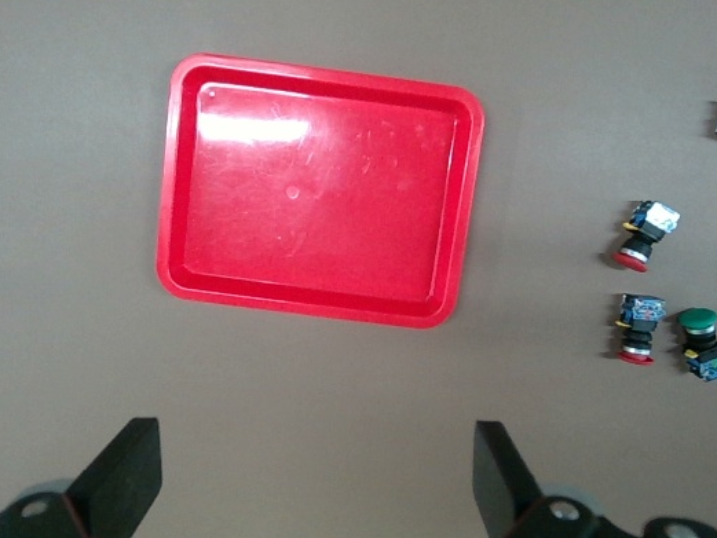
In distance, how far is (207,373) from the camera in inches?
25.01

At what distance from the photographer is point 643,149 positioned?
601 mm

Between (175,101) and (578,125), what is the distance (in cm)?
44.3

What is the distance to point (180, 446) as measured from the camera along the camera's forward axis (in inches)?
25.67

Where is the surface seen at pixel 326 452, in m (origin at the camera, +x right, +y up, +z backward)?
(-0.039, -0.223, -0.658)

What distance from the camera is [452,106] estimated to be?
0.57 meters

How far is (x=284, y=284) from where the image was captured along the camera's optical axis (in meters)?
0.62

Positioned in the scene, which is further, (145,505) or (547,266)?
(547,266)

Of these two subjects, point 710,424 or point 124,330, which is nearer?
point 124,330

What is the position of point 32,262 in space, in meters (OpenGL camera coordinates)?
(-0.376, 0.008, -0.605)

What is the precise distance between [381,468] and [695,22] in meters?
0.62

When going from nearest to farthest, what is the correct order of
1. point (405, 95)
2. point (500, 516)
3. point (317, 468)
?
point (500, 516) → point (405, 95) → point (317, 468)

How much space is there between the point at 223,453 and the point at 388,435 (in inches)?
7.99

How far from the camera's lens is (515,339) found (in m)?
0.64

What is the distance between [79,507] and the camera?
0.370 feet

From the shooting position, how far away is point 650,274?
0.63m

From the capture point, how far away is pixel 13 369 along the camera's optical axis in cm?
62.8

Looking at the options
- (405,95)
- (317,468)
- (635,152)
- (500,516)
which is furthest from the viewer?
(317,468)

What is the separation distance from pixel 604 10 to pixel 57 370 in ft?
2.46

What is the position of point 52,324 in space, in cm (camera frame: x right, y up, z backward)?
(-35.9, -6.4, -61.9)

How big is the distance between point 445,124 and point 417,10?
0.13 meters

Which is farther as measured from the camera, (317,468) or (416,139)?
(317,468)

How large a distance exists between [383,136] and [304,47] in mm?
129
